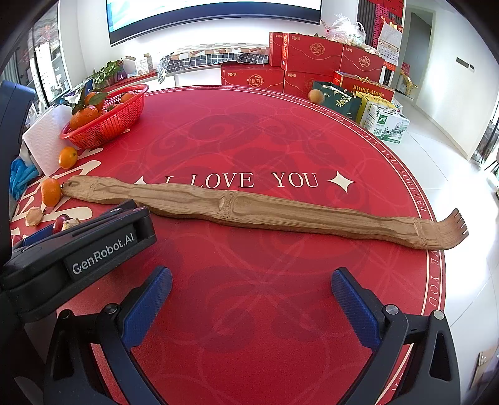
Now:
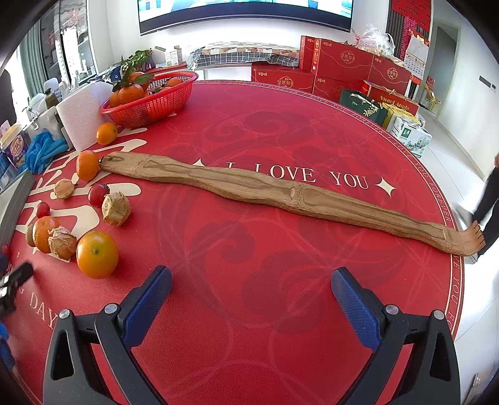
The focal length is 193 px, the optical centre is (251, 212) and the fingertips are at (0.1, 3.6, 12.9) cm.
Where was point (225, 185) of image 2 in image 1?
[156, 202]
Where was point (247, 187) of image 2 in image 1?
[176, 202]
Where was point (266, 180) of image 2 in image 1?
[196, 193]
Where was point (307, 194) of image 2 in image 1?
[237, 202]
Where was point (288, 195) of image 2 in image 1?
[217, 206]
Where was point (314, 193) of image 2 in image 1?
[246, 200]
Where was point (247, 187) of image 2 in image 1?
[177, 202]
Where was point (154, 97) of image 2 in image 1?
[106, 116]
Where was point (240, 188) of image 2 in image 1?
[170, 204]
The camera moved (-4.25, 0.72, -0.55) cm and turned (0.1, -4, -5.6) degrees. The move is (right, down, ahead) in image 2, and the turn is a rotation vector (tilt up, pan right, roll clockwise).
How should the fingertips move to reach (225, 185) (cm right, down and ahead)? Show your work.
Match in image 1: (156, 202)
Lens distortion: too large to triangulate
Depth ≈ 14.9 cm
Right of the camera = (x − centre x) × depth ÷ focal length = (225 − 251) × 14.9 ÷ 193 = -2.0 cm
Down from the camera = (y − centre y) × depth ÷ focal length = (185 − 212) × 14.9 ÷ 193 = -2.1 cm
Offset = (right, down, depth) − fingertips = (-2.0, -2.1, 14.9) − (0.1, 3.6, 12.9) = (-2.1, -5.7, 2.0) cm
Between the fingers? no
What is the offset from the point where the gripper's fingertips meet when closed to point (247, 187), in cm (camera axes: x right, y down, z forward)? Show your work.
Match in image 1: (176, 202)
Lens distortion: small
With the camera's turn undone = (176, 202) rotated by (-0.1, 4, 5.6) degrees = (192, 196)
Parallax in x = 192 − 247 = -55 px
Pixels from centre = 192 − 251 = -59 px
Depth = (focal length × move right − pixels from centre × move ahead) ÷ parallax = (193 × (-4.25) − (-59) × (-0.55)) ÷ (-55) = (-820.25 − 32.45) ÷ (-55) = -852.7 ÷ (-55) = 15.5 cm
Right of the camera = (x − centre x) × depth ÷ focal length = (247 − 251) × 15.5 ÷ 193 = -0.3 cm
Down from the camera = (y − centre y) × depth ÷ focal length = (187 − 212) × 15.5 ÷ 193 = -2.0 cm
Offset = (right, down, depth) − fingertips = (-0.3, -2.0, 15.5) − (0.1, 3.6, 12.9) = (-0.4, -5.6, 2.6) cm
Between the fingers? no
